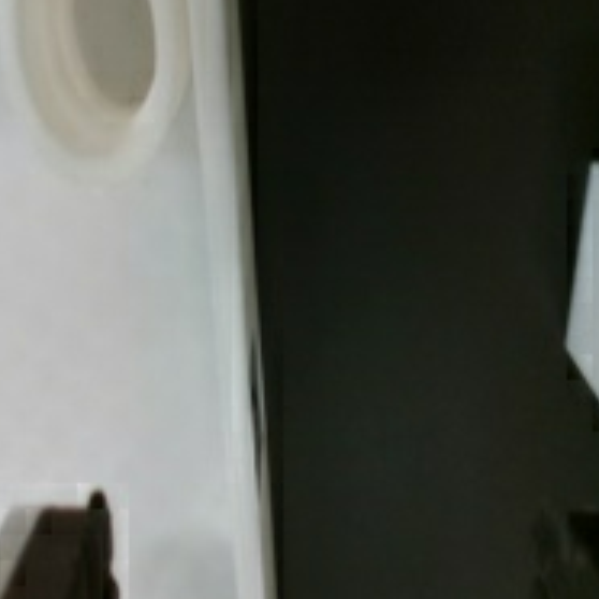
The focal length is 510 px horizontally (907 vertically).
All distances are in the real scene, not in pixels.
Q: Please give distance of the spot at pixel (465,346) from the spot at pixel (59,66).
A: Approx. 11.0 centimetres
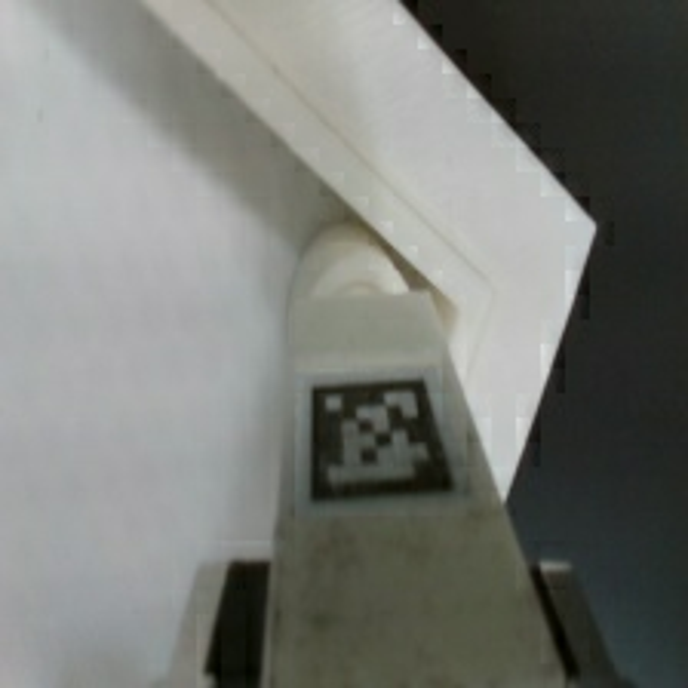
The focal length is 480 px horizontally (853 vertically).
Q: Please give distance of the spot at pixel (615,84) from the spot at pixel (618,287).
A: Approx. 3.7 centimetres
